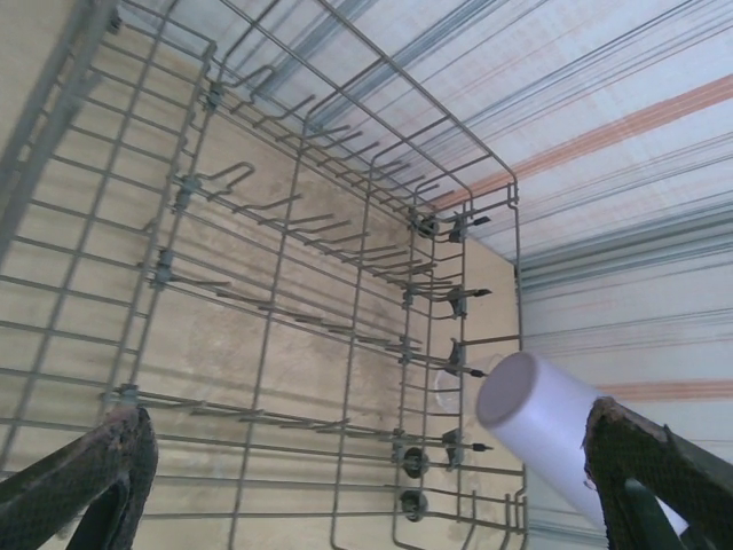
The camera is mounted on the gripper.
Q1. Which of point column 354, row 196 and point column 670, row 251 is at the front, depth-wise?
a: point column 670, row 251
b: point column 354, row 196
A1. b

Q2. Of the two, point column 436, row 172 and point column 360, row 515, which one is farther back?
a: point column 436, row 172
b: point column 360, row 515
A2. a

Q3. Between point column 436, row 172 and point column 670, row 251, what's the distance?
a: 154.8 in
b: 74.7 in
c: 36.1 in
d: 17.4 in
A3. d

